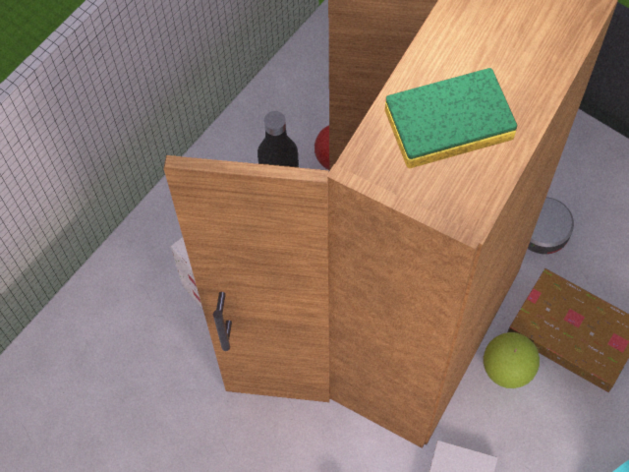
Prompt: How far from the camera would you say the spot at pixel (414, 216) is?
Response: 1.04 m

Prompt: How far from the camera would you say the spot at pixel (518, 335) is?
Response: 1.65 m

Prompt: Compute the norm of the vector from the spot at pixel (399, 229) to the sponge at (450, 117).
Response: 0.11 m

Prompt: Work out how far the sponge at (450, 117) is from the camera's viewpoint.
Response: 1.06 m

